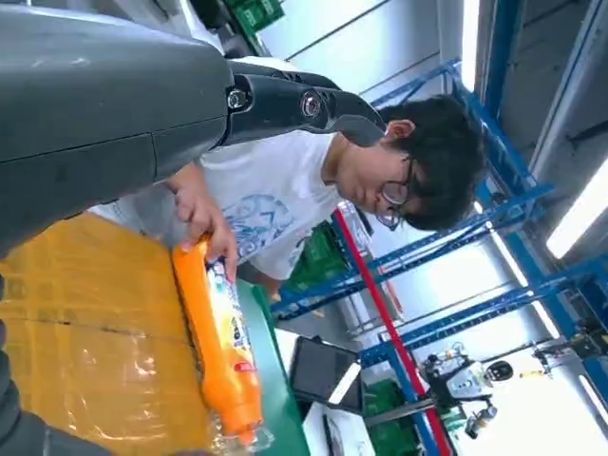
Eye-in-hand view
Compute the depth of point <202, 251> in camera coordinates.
About 52.7 cm.
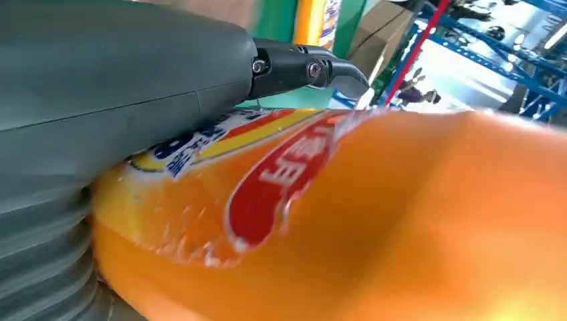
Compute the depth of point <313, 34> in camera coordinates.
About 46.2 cm.
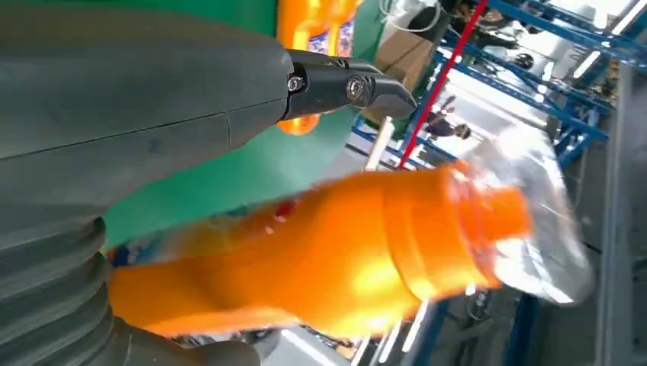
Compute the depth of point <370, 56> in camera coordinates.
About 83.7 cm.
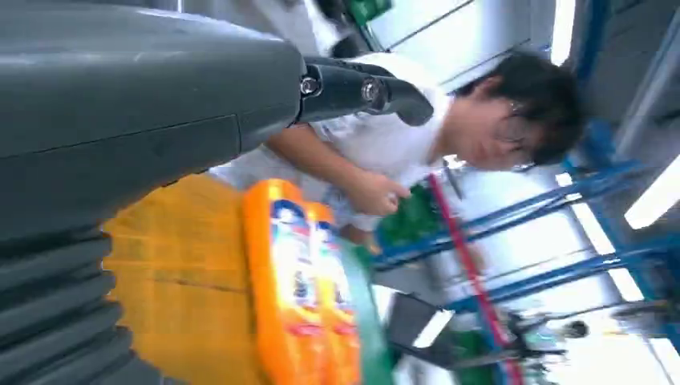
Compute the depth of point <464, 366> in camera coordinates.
About 202.8 cm.
